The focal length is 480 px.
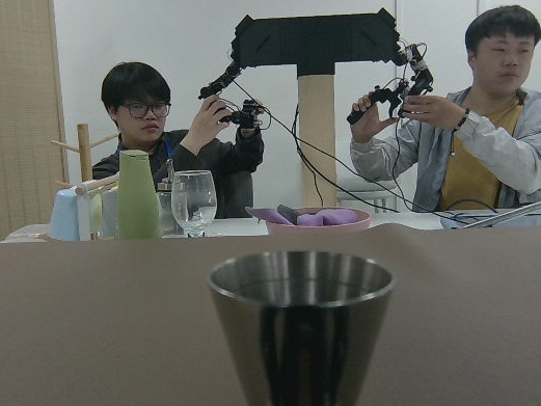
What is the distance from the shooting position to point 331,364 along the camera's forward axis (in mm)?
163

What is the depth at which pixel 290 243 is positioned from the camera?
673 millimetres

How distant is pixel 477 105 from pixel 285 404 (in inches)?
59.66

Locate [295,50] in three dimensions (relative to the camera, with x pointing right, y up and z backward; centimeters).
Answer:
(6.5, 40.1, -126.4)

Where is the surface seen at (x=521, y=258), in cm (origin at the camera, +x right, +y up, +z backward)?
(29.3, -6.4, -56.9)

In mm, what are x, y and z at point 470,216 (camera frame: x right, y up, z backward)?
(477, -32, -1159)

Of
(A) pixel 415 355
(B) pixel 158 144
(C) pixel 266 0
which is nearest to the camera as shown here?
(A) pixel 415 355

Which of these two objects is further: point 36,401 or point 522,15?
point 522,15

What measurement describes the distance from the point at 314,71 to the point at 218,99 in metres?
0.27

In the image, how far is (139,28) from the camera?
8.153 ft

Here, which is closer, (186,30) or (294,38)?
(294,38)

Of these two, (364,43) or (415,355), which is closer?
(415,355)

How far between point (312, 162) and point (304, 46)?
1.000 ft

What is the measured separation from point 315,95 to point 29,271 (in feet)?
2.91

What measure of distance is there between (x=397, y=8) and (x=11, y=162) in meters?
1.97

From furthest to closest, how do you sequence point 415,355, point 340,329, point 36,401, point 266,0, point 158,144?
point 266,0, point 158,144, point 415,355, point 36,401, point 340,329

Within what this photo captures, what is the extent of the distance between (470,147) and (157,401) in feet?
3.86

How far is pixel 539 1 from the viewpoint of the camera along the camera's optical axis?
2475 mm

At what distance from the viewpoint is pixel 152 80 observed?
4.855 ft

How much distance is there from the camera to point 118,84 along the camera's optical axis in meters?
1.46

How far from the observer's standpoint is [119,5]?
8.089 feet

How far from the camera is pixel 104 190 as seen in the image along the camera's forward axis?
0.93m

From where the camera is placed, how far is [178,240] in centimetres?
71.7
